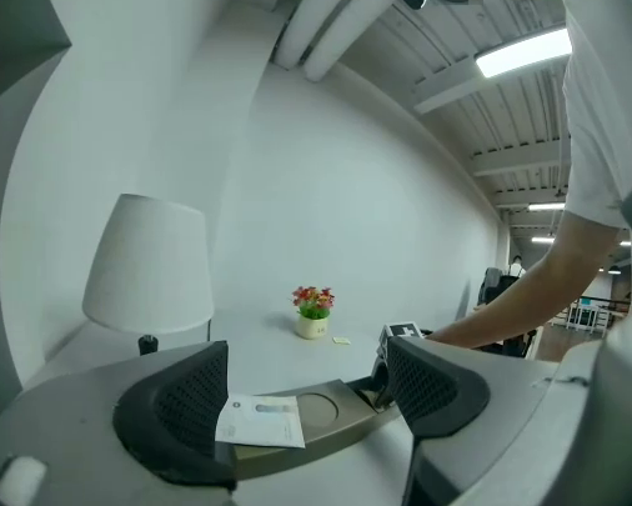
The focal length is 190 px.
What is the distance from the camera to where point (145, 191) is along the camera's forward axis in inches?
22.67

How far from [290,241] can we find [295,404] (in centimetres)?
90.5

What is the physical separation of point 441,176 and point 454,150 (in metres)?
0.527

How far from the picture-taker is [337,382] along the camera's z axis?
0.359 meters

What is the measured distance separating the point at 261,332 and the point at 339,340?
0.294 meters

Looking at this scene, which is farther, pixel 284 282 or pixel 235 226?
pixel 284 282

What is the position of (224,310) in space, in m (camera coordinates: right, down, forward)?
(-0.391, 0.251, 0.744)

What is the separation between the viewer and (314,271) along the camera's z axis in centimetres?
120.2

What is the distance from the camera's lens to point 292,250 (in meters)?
1.126

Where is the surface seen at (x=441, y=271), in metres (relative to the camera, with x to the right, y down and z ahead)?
(1.433, 0.225, 1.954)

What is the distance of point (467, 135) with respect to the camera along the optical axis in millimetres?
1811

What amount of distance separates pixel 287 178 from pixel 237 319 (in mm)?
825

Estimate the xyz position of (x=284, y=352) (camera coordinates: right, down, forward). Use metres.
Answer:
(-0.096, 0.313, 0.548)

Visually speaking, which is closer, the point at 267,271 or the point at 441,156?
the point at 267,271

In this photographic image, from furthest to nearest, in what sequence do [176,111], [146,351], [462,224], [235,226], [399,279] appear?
[462,224] > [399,279] > [235,226] > [176,111] > [146,351]

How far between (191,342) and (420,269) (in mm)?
1888

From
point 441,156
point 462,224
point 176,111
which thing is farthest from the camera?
point 462,224

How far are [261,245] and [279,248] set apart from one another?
0.342ft

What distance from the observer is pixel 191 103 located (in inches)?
24.11

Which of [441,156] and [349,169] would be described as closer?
[349,169]

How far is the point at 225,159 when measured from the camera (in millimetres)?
729

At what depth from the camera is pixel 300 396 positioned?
11.89 inches

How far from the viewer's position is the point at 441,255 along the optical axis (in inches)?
75.79
